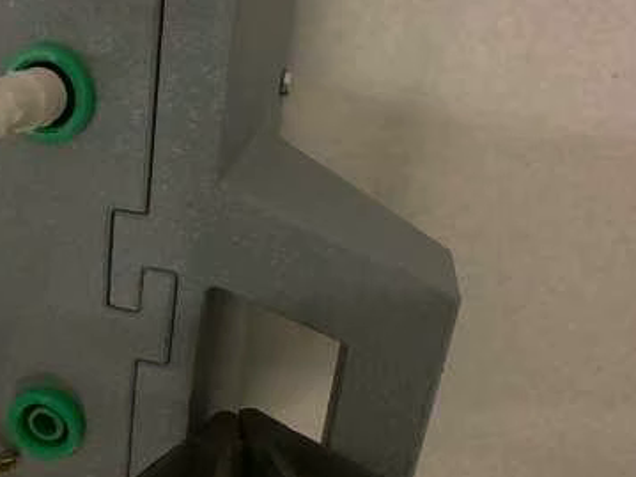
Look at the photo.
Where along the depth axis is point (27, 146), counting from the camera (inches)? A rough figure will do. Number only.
4
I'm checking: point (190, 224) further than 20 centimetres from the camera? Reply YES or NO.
NO
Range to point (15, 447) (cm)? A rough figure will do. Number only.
13
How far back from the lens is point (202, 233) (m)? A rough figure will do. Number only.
0.11
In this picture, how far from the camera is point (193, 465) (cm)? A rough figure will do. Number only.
10
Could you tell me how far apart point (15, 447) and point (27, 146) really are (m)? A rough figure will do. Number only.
0.06
